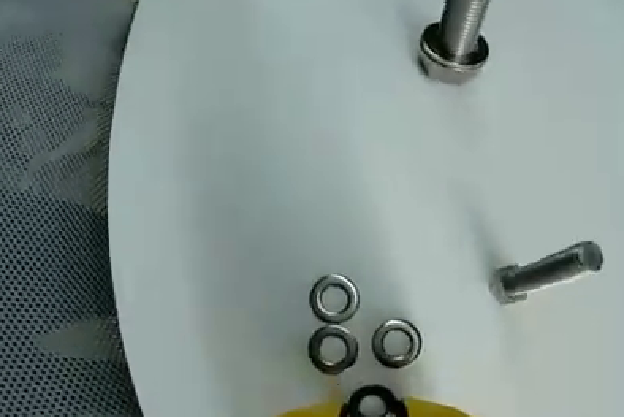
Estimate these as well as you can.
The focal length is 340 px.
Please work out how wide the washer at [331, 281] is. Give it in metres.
approximately 0.019 metres
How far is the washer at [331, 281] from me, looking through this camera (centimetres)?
approximately 13.3 centimetres
